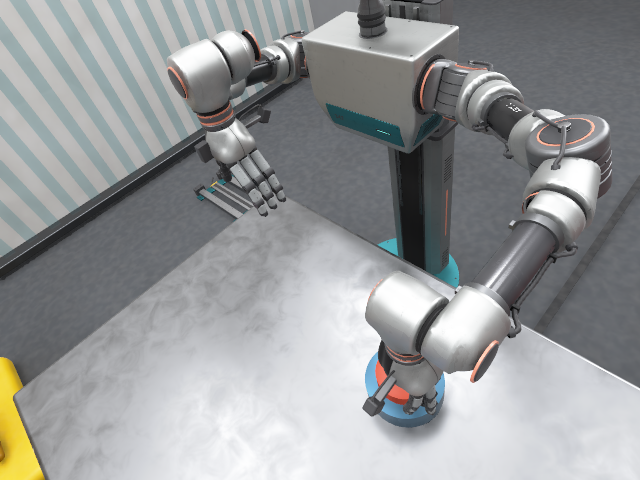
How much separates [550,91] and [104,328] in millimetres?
3064

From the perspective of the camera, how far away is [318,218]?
1.267 meters

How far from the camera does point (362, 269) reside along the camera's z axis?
3.601 ft

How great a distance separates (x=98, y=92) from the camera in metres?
2.770

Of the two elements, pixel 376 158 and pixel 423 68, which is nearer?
pixel 423 68

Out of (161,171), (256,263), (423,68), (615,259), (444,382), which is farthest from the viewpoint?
(161,171)

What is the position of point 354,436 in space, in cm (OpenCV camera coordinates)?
(7.0, 39.6, 81.8)

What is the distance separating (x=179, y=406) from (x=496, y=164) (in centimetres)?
221.1

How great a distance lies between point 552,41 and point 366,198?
224.2cm

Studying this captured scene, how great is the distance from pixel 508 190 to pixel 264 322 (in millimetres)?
1791

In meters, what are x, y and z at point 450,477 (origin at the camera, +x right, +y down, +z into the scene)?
(0.238, 0.432, 0.738)

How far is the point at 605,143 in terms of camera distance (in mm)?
515

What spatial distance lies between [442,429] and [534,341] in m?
0.281

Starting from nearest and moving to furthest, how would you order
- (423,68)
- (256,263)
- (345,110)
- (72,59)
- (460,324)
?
(460,324) → (423,68) → (345,110) → (256,263) → (72,59)

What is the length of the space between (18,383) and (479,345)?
235.5 cm

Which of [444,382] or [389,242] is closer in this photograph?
[444,382]

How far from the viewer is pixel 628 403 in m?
0.760

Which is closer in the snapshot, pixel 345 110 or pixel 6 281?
pixel 345 110

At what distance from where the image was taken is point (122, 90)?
113.05 inches

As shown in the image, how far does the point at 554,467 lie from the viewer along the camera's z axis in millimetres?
717

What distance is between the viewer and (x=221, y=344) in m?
1.028

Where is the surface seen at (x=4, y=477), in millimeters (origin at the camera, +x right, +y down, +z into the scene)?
(-1277, 961, 1641)

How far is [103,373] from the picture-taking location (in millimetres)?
1041
